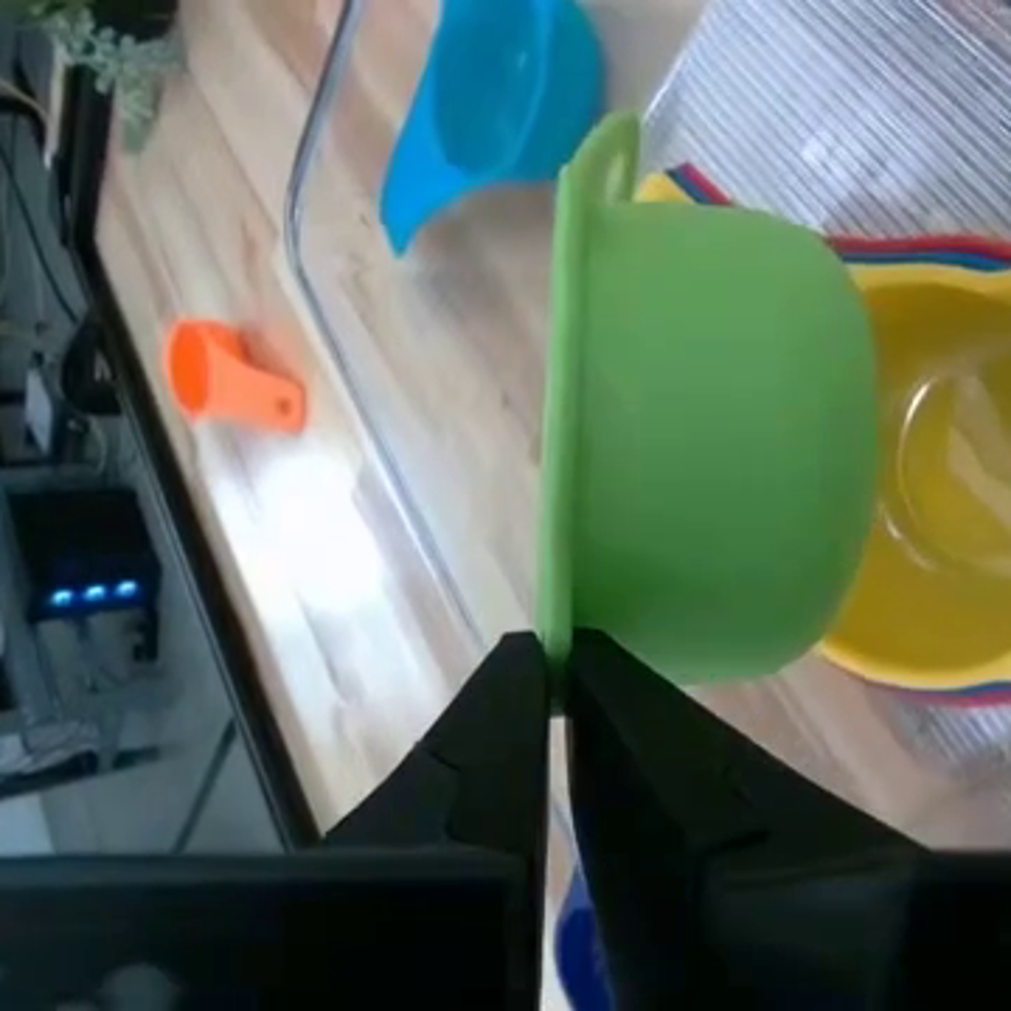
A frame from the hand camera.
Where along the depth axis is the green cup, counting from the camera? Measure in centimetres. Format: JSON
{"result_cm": 10.3}
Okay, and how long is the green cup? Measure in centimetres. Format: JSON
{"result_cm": 6.0}
